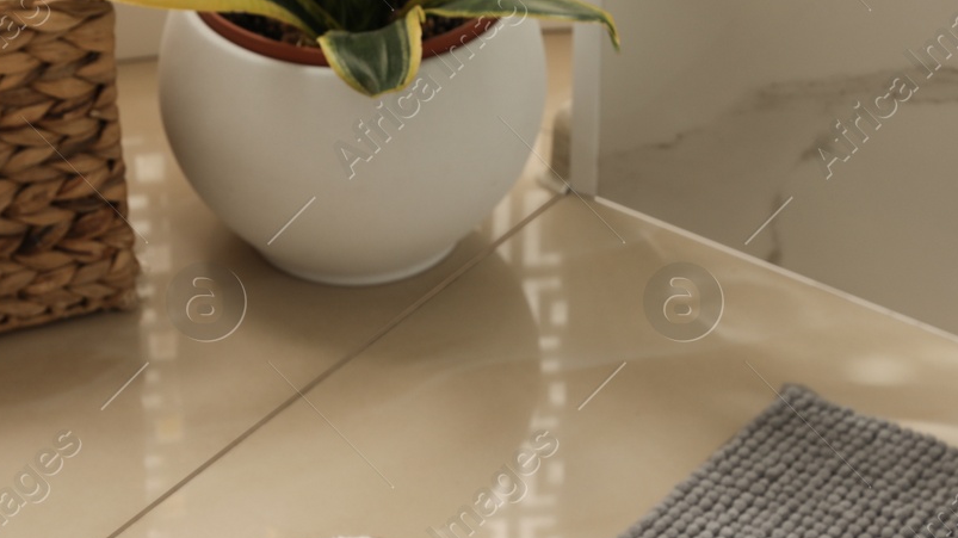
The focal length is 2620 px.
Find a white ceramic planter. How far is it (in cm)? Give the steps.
Position in the image: (352, 149)
Endpoints: (168, 142), (527, 149)
Apparent size = √((527 - 168)² + (149 - 142)²) = 359 px
Real size ≈ 22.5 cm
Depth = focal length · real size / apparent size = 2620 · 22.5 / 359 = 164.2 cm
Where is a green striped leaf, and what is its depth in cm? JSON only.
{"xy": [505, 2], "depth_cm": 156.8}
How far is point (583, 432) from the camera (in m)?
1.659
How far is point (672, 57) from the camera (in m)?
1.717
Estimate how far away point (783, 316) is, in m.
1.730
